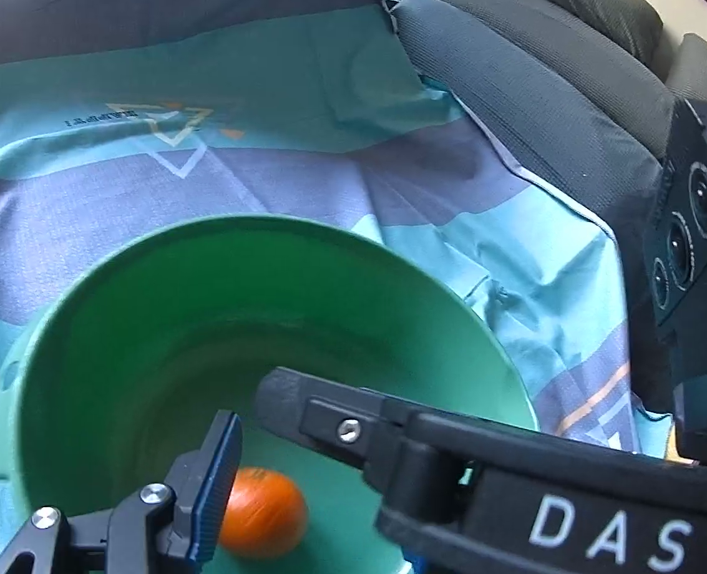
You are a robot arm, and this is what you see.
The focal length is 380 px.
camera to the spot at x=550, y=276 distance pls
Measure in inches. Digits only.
17.5
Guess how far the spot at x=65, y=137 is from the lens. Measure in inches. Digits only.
10.7
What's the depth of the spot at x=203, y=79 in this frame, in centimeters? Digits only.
44.0
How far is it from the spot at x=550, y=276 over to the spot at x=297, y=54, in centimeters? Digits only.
46.4
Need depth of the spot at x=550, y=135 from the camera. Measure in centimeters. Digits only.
54.1
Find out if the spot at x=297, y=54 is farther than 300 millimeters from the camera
yes
